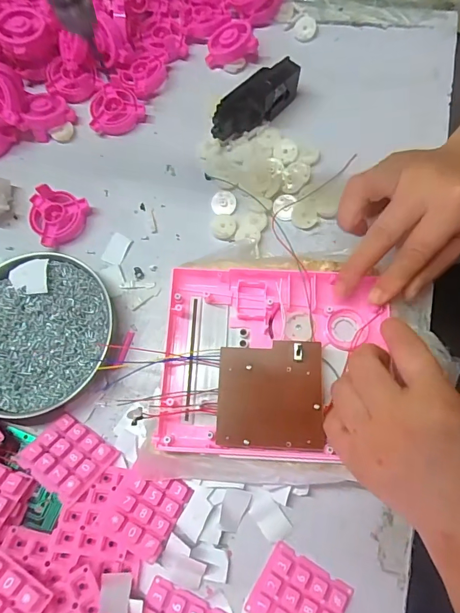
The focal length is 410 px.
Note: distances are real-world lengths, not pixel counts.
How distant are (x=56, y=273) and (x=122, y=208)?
3.49 inches

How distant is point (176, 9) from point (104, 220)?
0.842 ft

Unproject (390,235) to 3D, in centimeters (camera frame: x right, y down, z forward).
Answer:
(10.9, -4.8, 27.8)

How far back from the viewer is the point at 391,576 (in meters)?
0.28

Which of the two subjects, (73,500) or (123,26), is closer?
(73,500)

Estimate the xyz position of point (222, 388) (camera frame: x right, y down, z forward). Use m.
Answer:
(-0.005, 0.058, 0.289)

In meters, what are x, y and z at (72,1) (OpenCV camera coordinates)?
(-0.089, -0.173, 0.231)

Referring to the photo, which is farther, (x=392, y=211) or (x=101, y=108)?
(x=101, y=108)

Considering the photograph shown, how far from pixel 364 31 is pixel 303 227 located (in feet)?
0.79

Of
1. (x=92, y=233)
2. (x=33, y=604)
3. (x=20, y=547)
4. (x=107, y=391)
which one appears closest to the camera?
(x=33, y=604)

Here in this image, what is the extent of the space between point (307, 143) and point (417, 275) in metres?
0.18

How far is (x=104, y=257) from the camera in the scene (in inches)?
14.78

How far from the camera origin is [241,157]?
39.1 cm

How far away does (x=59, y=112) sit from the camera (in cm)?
41.0

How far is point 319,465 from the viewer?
27.2 centimetres

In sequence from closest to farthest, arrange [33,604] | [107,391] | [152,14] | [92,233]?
[33,604], [107,391], [92,233], [152,14]

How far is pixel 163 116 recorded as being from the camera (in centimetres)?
41.7

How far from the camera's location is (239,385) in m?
0.29

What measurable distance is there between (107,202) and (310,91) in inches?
9.18

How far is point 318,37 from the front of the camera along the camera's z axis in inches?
16.88

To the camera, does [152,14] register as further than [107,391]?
Yes

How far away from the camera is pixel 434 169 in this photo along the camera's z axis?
0.906 ft

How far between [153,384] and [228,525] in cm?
12.2
